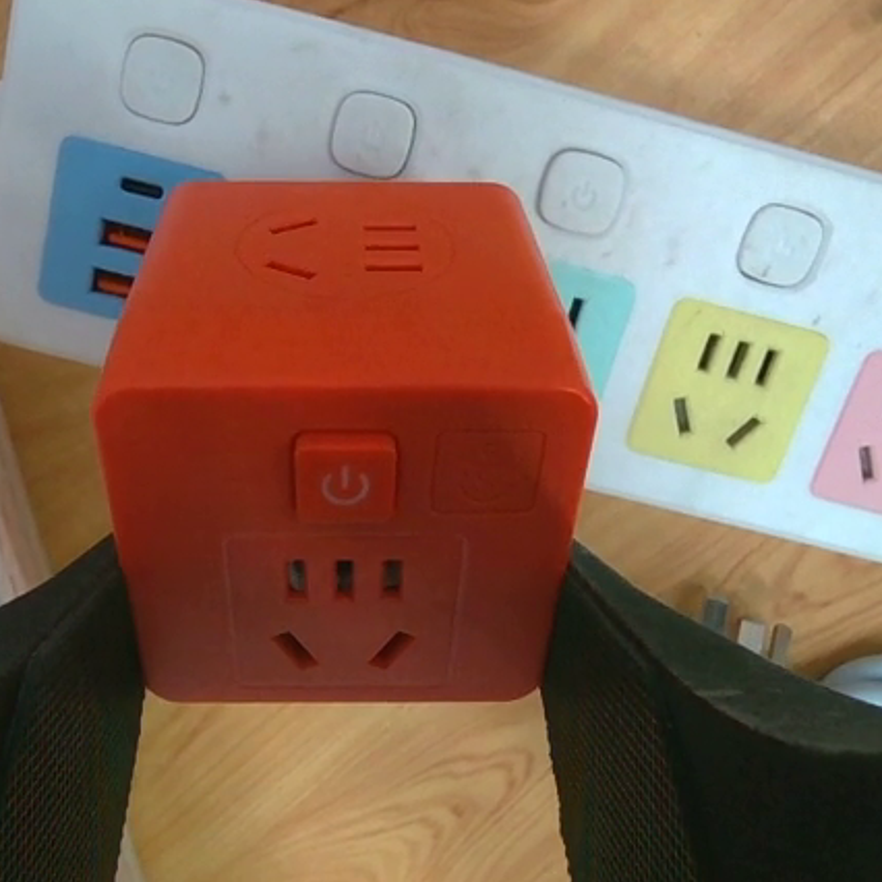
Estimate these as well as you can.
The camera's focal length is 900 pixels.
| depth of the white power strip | 7 inches. |
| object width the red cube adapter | 2 inches. |
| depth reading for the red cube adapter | 4 inches. |
